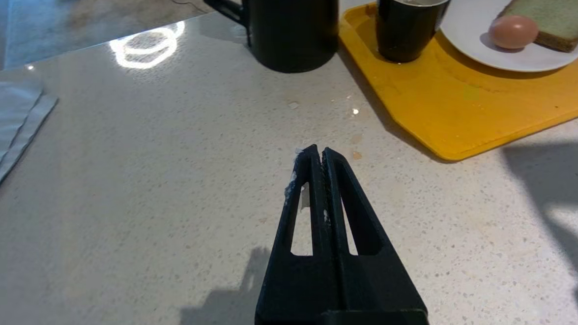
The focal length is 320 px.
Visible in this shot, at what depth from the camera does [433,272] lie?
1.026 ft

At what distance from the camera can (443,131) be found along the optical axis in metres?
0.399

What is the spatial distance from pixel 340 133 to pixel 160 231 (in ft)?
0.792

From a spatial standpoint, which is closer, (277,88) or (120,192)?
(120,192)

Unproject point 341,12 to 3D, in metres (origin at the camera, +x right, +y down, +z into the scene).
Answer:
(0.084, -0.240, 0.512)

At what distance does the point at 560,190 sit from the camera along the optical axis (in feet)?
1.148

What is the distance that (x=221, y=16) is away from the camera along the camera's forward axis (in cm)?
54.6

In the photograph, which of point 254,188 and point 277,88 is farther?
point 277,88

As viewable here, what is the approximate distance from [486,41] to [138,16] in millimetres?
2090

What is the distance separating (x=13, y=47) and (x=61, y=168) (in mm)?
2142

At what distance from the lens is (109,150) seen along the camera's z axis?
16.24 inches

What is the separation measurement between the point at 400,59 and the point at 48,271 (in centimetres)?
50.4

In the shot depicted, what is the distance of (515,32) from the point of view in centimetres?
43.2

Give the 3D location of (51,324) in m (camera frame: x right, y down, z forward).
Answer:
(-0.232, 0.159, 0.306)

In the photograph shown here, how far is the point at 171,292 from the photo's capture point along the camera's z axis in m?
0.315

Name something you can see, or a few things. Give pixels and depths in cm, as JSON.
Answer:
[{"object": "mug", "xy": [408, 24], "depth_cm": 40.1}, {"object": "kettle", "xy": [293, 29], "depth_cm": 40.3}]

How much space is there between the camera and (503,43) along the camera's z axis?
1.462 feet

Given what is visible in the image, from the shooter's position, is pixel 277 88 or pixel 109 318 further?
pixel 277 88
